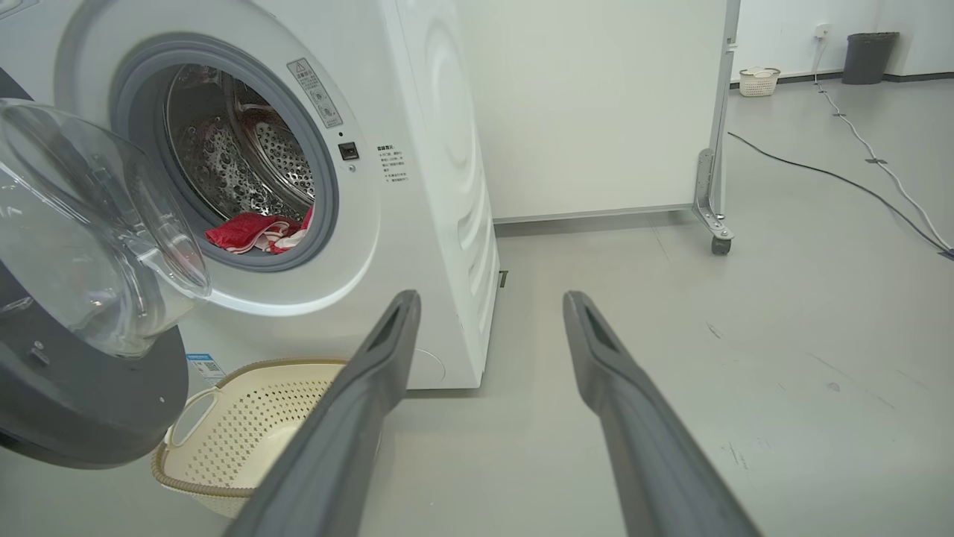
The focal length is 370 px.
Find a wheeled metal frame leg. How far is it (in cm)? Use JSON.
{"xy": [703, 211], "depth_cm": 97.5}
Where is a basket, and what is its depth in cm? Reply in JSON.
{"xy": [760, 79], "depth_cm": 208.7}
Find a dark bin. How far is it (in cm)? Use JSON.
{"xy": [869, 45], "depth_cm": 199.8}
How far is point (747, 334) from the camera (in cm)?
67.7
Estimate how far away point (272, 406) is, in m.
0.64
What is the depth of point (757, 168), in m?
1.31
